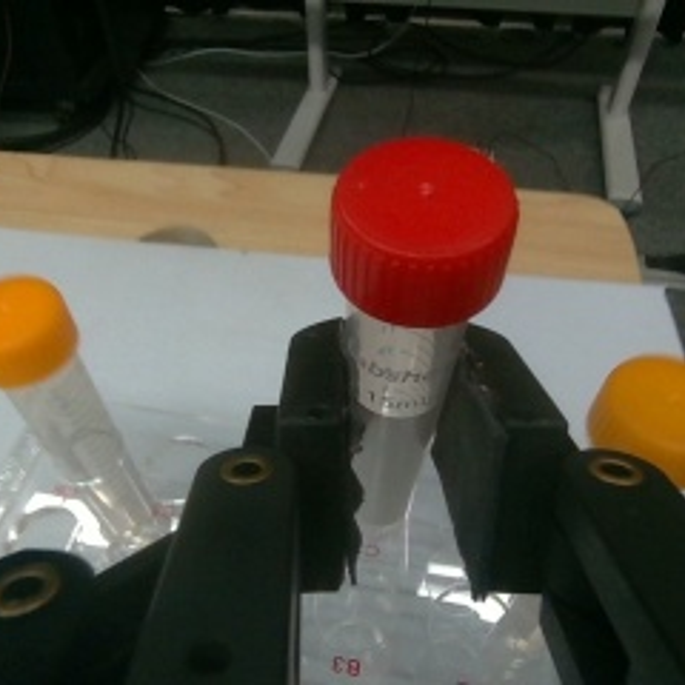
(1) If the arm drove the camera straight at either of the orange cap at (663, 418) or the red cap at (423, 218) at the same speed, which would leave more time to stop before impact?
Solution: the orange cap
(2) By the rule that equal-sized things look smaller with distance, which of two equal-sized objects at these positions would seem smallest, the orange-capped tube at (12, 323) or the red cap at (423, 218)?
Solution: the orange-capped tube
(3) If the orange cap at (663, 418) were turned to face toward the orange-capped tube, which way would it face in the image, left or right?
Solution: left
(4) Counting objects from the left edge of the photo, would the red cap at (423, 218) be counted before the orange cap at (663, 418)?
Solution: yes
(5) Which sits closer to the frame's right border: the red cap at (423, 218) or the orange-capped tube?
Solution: the red cap
